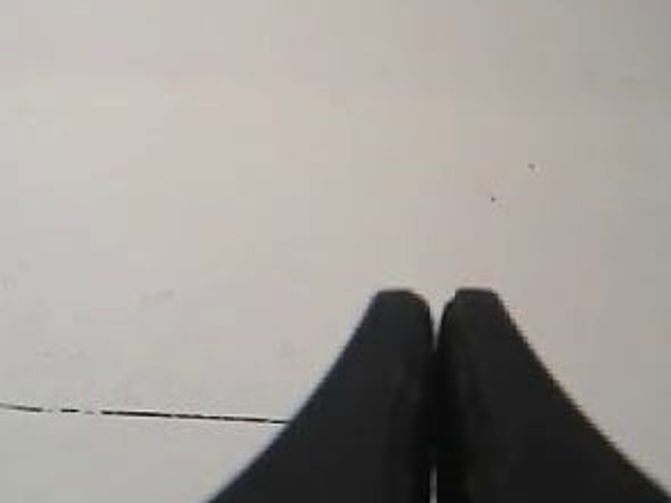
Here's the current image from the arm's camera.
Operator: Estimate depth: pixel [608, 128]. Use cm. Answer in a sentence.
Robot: I'd estimate 47.8cm.
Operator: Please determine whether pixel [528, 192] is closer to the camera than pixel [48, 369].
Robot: no
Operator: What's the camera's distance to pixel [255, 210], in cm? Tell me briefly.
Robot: Maybe 43.5cm.
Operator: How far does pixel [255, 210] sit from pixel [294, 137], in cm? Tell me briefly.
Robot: About 5.0cm.
